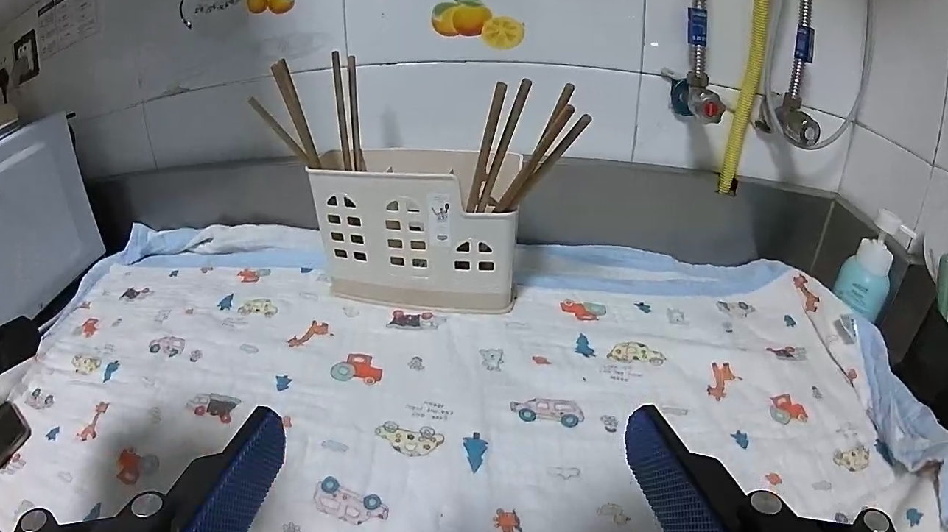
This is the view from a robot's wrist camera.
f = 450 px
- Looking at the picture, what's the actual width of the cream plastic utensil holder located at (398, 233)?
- In reality, the cream plastic utensil holder located at (398, 233) is 0.190 m wide.
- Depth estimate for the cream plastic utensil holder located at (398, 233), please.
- Looking through the camera, the cream plastic utensil holder located at (398, 233) is about 0.409 m away.
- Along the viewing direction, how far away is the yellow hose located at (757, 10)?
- From where the picture was taken, the yellow hose located at (757, 10) is about 0.329 m away.
